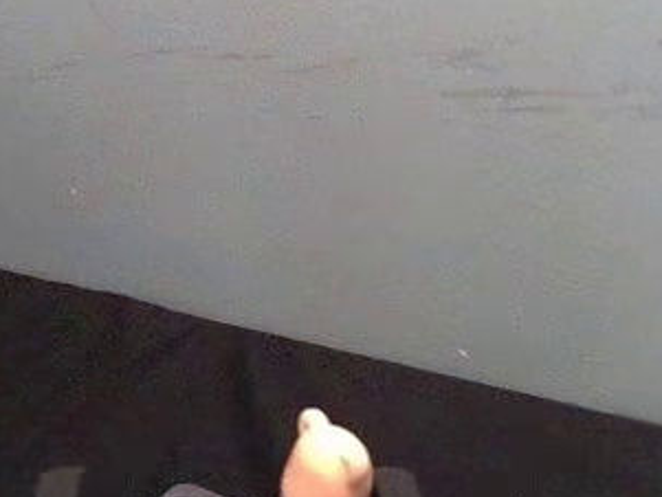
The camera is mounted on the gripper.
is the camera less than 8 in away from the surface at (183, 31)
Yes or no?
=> No.
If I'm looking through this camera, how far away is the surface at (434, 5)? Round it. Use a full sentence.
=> The estimated depth of the surface at (434, 5) from the camera is 17 in.
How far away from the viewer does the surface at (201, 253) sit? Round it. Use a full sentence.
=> The image puts the surface at (201, 253) at a depth of 23 in.
